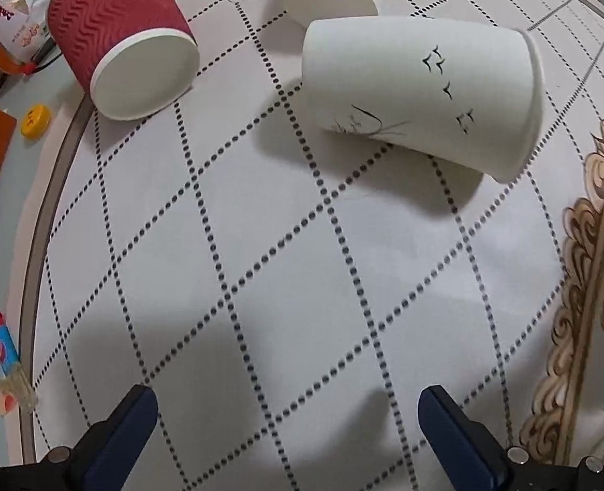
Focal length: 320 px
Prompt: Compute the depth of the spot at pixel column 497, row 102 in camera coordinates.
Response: It's roughly 8.7 cm from the lens.

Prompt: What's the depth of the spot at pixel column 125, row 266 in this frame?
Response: About 15.2 cm.

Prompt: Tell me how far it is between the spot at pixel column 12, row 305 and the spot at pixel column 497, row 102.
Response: 30.4 cm

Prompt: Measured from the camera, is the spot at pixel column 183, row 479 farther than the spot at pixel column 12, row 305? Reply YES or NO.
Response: NO

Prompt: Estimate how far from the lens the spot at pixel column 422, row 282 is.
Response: Looks like 13.8 cm.

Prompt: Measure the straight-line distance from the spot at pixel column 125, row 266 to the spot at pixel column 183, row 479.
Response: Looks like 12.2 cm.

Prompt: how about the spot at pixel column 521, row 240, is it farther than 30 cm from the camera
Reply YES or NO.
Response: NO

